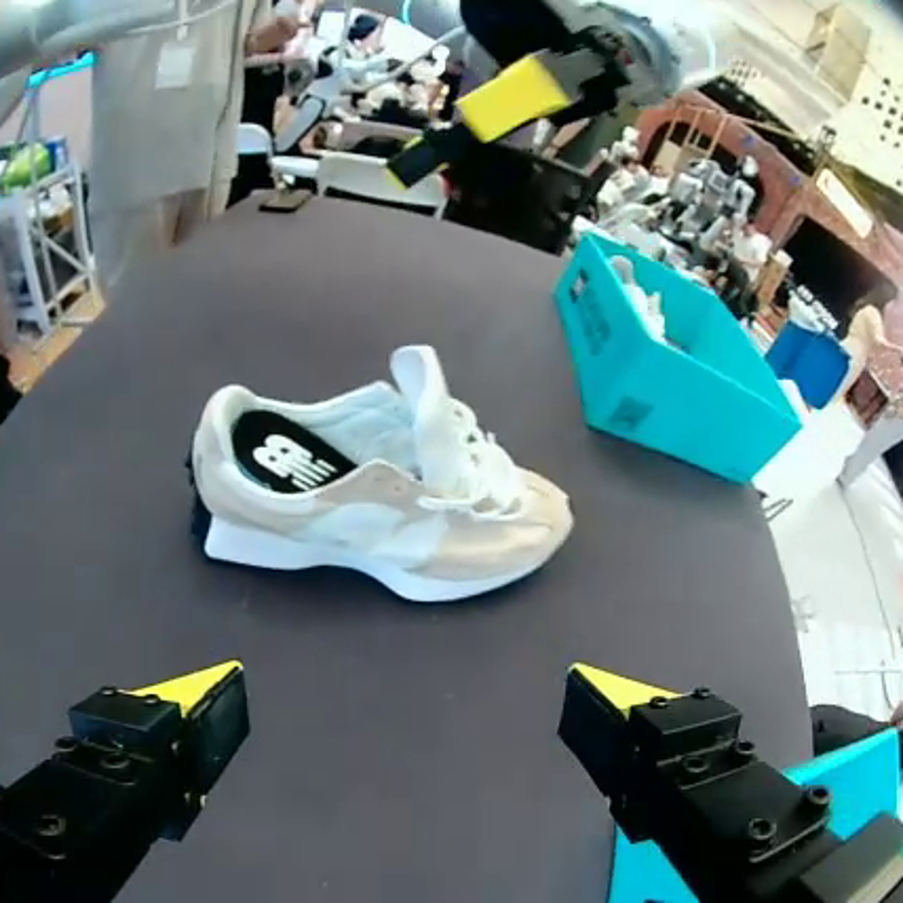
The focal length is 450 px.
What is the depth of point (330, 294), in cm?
54.1
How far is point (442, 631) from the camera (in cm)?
32.0
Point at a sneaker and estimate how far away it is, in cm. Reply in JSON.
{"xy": [378, 488], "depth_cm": 25.1}
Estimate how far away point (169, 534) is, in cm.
31.3
